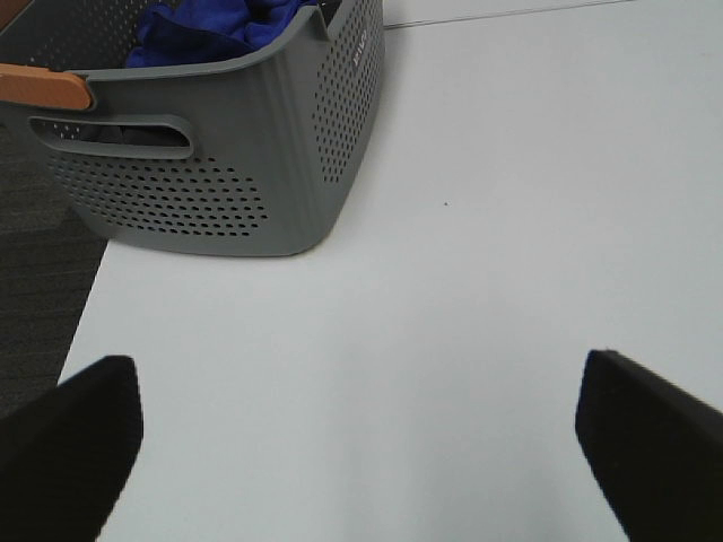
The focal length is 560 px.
What's the distance to the spot at pixel 360,158 from the camera position?
A) 109 inches
B) 63 inches
C) 37 inches
D) 21 inches
=> D
Which one's nearer, the spot at pixel 632,85 or the spot at pixel 653,172?
A) the spot at pixel 632,85
B) the spot at pixel 653,172
=> B
What's the distance from my viewpoint to the spot at pixel 395,270?
A) 58 inches
B) 32 inches
C) 10 inches
D) 18 inches
=> D
